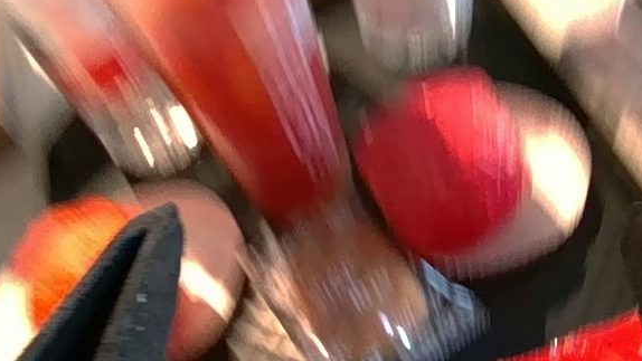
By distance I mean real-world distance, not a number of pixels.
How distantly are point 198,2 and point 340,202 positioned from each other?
0.134 metres

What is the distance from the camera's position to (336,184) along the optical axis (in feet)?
1.214

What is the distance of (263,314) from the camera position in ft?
1.161

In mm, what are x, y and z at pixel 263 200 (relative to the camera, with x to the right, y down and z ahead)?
(-29, 10, 368)

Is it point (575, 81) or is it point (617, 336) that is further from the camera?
point (575, 81)

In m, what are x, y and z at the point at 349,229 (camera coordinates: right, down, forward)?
(0.014, 0.024, 0.347)

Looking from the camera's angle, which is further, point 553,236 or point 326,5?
point 326,5

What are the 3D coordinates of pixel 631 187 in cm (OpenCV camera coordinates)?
(14.7, 0.3, 33.9)

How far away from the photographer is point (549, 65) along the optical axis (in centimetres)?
39.7

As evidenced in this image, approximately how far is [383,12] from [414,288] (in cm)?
17.5

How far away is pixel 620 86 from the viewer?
0.373m

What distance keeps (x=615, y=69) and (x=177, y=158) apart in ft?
0.820

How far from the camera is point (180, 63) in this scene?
290mm

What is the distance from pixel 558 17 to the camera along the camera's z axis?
0.417 metres

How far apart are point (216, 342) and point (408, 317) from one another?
0.323 feet

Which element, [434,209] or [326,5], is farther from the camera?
[326,5]

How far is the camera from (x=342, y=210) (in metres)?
0.359

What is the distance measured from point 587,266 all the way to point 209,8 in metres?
0.196

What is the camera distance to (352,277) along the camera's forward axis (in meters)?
0.331

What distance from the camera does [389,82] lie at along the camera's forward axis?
433 mm

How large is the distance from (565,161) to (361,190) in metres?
0.101
